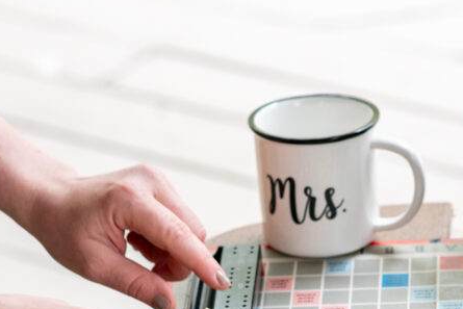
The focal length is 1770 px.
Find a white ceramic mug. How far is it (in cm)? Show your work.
Pixel: (323, 175)
Edge pixels: (301, 96), (345, 252)
Size in the image = sqrt((345 - 301)**2 + (252 - 96)**2) = 162 px
Actual size ~ 10.4 cm
Depth = focal length * actual size / size in the image = 1770 * 10.4 / 162 = 113.6 cm
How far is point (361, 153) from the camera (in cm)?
112.2
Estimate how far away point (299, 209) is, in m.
1.132
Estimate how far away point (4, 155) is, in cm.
112.3
